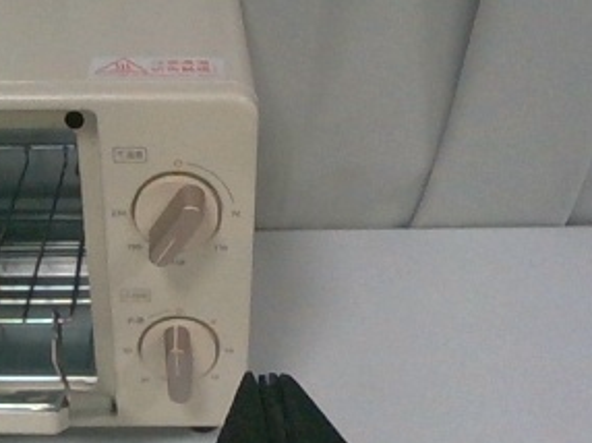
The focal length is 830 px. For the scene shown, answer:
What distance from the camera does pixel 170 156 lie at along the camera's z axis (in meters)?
0.319

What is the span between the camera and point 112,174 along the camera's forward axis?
1.048 ft

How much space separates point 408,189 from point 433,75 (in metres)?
0.090

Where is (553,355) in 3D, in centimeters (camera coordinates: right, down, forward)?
(15.2, 8.0, 52.3)

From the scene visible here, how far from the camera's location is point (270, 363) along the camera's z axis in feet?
1.606

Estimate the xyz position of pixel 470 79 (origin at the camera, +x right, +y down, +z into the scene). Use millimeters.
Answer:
(107, -89, 536)

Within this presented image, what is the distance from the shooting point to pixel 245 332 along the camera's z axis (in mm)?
373

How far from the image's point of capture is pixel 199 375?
38.3cm

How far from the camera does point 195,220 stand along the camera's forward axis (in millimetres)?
318

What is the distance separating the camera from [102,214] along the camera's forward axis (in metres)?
0.334

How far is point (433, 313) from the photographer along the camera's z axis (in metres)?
0.545

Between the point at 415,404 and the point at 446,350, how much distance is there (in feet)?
0.175

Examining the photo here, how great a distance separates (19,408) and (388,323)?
1.048 feet

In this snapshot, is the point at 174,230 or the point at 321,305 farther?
the point at 321,305

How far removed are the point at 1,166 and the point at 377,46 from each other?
257 mm

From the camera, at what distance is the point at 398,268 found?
0.582m

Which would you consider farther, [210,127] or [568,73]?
[568,73]

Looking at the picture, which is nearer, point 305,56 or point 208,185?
point 208,185

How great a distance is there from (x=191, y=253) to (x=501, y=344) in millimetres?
254

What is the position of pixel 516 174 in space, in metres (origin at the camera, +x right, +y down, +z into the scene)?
(0.148, -0.032, 0.593)

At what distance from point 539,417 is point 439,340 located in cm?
7.3
